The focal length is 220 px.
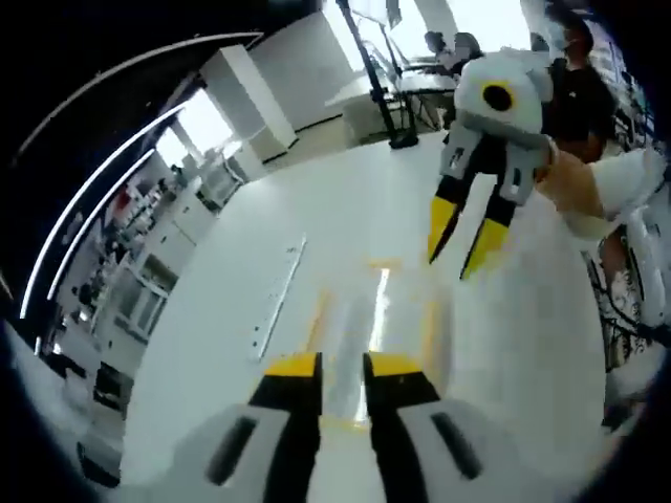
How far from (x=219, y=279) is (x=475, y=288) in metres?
0.62

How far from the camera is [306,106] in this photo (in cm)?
413.2

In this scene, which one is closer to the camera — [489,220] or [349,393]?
[489,220]

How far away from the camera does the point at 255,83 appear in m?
3.23

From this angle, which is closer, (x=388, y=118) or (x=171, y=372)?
(x=171, y=372)

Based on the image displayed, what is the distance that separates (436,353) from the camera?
0.24 meters

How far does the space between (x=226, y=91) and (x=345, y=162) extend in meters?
4.34

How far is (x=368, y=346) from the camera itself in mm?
291

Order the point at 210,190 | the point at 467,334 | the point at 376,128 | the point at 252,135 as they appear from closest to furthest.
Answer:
the point at 467,334 < the point at 210,190 < the point at 376,128 < the point at 252,135

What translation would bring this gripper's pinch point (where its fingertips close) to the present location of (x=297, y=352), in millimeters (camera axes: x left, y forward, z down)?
(67, 203, 113)

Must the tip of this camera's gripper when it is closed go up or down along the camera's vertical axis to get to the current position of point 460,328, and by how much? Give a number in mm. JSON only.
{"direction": "down", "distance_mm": 51}

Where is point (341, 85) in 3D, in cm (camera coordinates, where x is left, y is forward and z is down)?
(-2.0, 375.0, -354.2)

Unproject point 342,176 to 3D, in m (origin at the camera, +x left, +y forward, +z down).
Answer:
(-0.006, 0.636, -0.224)

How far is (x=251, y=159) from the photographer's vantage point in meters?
2.76

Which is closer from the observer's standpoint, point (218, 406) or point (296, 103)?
point (218, 406)

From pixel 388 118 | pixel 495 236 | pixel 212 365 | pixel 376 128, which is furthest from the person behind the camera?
pixel 376 128

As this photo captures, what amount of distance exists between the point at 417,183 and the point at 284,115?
15.317 feet

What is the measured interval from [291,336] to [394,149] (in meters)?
0.60

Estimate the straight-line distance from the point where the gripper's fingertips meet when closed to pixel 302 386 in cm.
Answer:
5.1

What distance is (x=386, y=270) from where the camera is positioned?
1.190ft

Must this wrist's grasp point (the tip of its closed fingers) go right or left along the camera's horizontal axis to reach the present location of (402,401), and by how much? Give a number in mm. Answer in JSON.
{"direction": "right", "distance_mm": 25}

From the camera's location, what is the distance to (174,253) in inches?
67.31

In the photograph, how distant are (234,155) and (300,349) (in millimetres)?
2865

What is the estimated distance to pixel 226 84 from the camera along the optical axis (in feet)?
9.70

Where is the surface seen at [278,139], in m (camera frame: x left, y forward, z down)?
(1.196, 3.772, -2.156)

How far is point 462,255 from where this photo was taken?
0.32 meters

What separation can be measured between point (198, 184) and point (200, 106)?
10.136 feet
